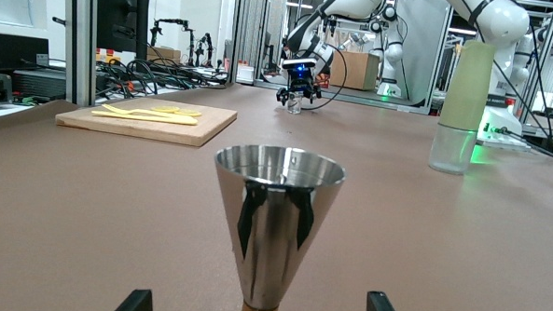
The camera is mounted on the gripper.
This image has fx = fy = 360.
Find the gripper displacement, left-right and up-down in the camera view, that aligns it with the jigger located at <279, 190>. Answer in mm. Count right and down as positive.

[9, -58]

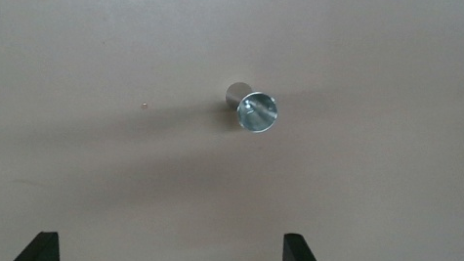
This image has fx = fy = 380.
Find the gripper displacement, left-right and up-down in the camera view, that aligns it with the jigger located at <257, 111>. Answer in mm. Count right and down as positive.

[81, -20]

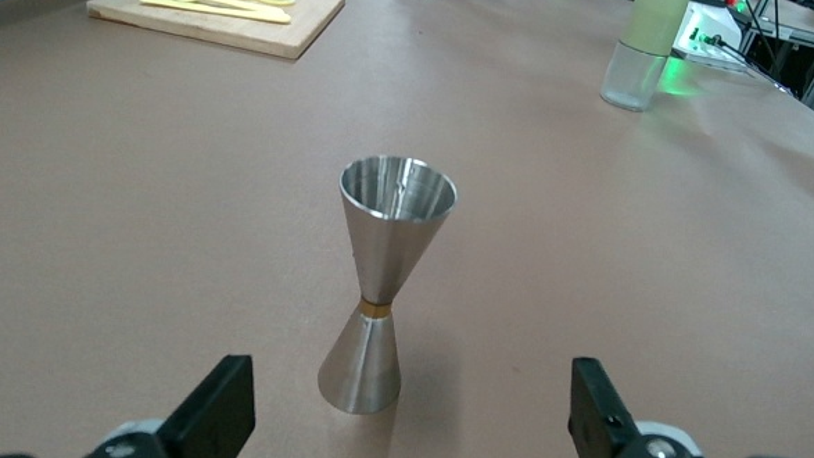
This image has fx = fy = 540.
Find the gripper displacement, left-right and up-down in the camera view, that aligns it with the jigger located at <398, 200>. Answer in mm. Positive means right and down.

[-11, -41]

